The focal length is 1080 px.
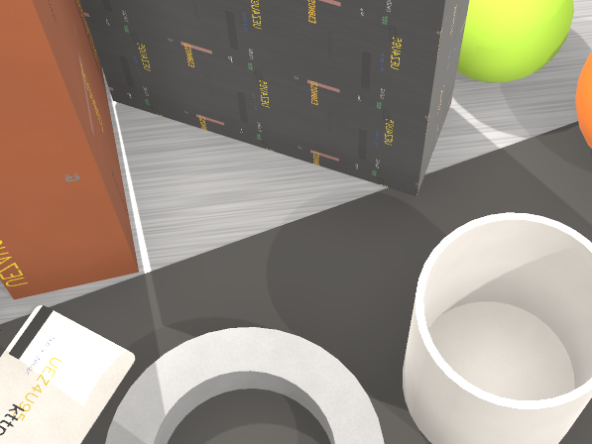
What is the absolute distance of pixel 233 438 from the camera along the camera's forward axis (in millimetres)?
472

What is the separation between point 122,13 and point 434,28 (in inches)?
5.81

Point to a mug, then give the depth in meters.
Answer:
[519, 336], 0.485 meters

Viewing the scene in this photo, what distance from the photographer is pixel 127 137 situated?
54.5 cm

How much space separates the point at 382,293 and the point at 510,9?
144mm

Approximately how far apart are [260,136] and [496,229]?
0.482ft

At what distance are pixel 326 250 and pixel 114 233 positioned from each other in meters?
0.101

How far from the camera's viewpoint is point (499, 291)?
482 mm

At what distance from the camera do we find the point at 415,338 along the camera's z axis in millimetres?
412

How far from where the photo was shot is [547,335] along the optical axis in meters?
0.485

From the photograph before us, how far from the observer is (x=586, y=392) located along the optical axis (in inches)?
15.23

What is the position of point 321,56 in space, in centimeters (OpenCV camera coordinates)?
(1.1, -6.8, 44.8)

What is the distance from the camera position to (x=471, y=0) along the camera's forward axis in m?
0.501

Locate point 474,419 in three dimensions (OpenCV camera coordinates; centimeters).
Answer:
(6.8, 7.5, 41.0)

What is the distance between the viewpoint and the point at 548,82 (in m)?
0.552
